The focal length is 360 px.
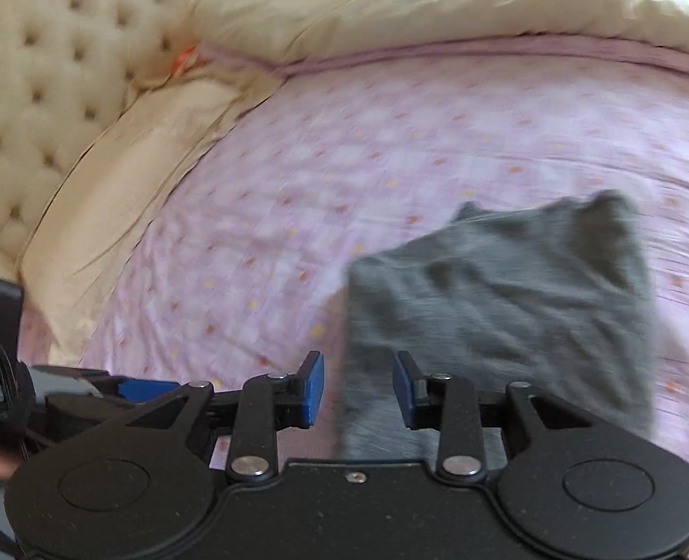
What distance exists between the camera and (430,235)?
297 millimetres

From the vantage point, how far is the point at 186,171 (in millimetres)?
603

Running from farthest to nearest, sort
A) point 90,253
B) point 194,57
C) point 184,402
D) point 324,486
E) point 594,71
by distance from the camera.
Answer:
point 194,57 > point 90,253 > point 594,71 > point 184,402 > point 324,486

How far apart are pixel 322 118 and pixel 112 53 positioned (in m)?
0.72

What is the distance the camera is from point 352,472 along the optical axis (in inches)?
2.25

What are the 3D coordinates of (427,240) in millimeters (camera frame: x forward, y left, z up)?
(295, -69, 33)

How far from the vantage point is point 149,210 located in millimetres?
574

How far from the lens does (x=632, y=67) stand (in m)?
0.33

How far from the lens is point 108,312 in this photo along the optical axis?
1.544ft

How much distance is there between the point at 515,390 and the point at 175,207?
59.0 centimetres

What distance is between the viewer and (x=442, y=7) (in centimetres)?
44.5

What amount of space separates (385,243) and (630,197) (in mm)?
245

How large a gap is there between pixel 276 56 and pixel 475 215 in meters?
0.59

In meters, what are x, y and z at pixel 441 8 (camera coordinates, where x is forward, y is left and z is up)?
(0.447, -0.152, 0.440)

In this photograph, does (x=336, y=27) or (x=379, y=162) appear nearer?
(x=379, y=162)

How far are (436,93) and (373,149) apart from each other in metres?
0.14

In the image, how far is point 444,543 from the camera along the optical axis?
40 mm

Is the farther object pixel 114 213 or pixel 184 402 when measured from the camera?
pixel 114 213

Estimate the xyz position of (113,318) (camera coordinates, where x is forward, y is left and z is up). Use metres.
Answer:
(0.456, 0.344, -0.057)

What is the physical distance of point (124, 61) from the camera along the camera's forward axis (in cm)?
71.6

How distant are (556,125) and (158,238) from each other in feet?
1.89

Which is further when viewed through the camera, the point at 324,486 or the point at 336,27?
the point at 336,27

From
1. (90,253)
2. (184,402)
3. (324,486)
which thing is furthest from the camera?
(90,253)
